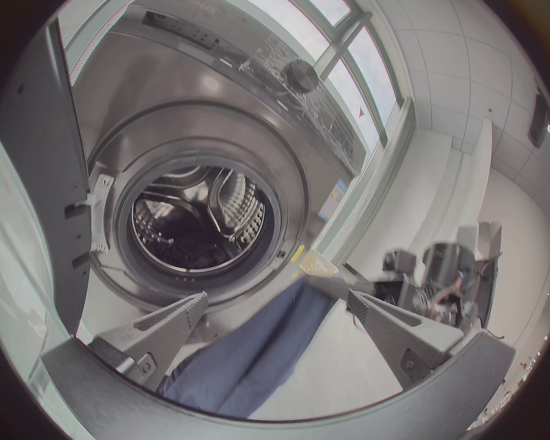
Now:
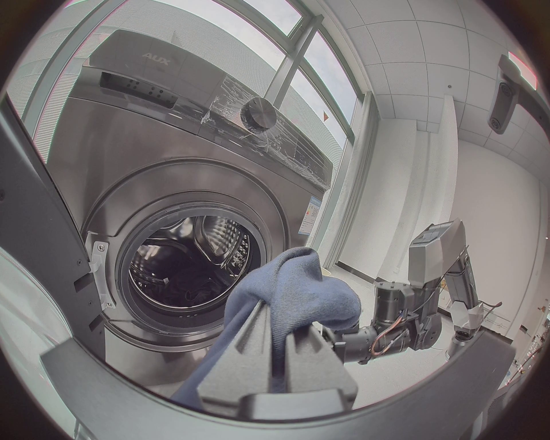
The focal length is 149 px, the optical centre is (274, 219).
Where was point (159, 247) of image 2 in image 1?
[171, 208]
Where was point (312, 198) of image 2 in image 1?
[340, 181]
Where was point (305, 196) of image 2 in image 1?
[333, 176]
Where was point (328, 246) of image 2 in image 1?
[339, 245]
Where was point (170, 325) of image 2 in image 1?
[162, 284]
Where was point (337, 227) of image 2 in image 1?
[352, 228]
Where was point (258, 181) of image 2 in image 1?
[288, 145]
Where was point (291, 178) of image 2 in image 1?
[322, 152]
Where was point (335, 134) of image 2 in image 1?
[366, 135]
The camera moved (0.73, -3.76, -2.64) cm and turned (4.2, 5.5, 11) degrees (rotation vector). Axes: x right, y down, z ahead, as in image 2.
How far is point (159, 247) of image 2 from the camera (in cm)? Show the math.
Same point in image 1: (171, 208)
Lens distortion: too large to triangulate
Depth by eye ≈ 43.1 cm
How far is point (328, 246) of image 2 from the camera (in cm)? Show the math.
Same point in image 1: (339, 245)
Lens distortion: small
With the camera's turn undone = (339, 245) rotated by (-4.2, -5.5, -11) degrees = (328, 244)
Disparity in y = 244 − 246 = -2 px, too small to triangulate
Depth by eye ≈ 187.6 cm
